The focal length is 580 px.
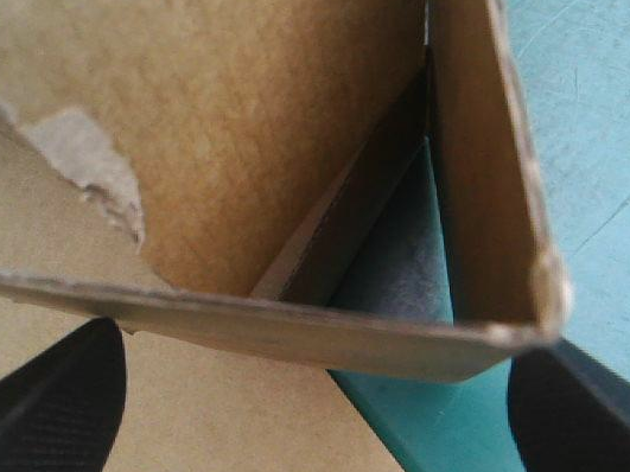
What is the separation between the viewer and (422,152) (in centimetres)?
24.8

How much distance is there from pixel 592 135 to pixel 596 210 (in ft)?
0.101

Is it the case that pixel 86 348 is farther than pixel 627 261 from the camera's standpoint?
No

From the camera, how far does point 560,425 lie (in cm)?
10.2

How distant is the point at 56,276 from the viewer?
10.76 inches

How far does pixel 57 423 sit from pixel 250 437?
0.519 ft

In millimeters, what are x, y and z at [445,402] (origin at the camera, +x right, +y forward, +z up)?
(50, 231, -64)

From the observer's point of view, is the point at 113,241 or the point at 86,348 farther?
the point at 113,241

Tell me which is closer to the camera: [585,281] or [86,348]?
[86,348]

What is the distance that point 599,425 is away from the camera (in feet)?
0.297

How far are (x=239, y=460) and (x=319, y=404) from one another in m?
0.040

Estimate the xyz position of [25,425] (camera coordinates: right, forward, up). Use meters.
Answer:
(-0.041, 0.085, -0.027)

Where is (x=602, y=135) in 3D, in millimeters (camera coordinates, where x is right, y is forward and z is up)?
(115, 237, 40)

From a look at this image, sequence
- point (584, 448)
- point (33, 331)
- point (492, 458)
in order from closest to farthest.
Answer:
point (584, 448) → point (492, 458) → point (33, 331)

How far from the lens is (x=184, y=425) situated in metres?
0.250

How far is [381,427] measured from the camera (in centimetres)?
23.4

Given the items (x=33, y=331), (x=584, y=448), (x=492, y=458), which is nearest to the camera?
(x=584, y=448)

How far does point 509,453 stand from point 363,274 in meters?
0.085

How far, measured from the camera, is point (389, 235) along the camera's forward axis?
246mm

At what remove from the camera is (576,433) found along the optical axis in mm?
97

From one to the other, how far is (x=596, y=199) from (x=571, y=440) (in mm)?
158

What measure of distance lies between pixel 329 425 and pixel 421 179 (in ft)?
0.351

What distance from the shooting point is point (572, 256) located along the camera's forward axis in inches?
9.09
